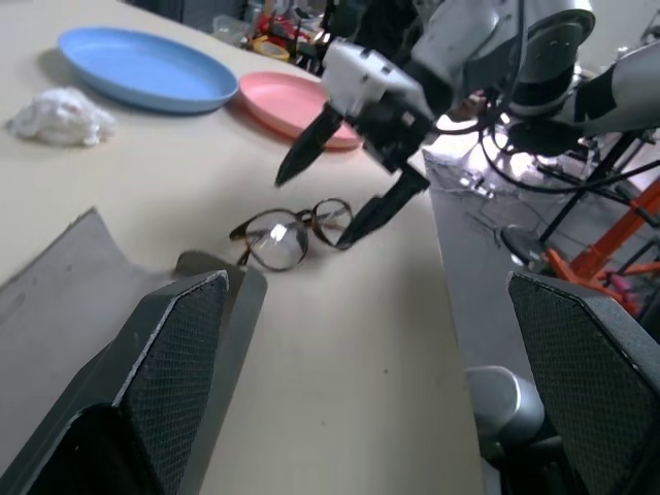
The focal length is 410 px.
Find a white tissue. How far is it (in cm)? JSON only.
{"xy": [60, 118], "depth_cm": 31.7}
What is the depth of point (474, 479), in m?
0.223
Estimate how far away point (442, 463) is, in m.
0.225
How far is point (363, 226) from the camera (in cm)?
30.9
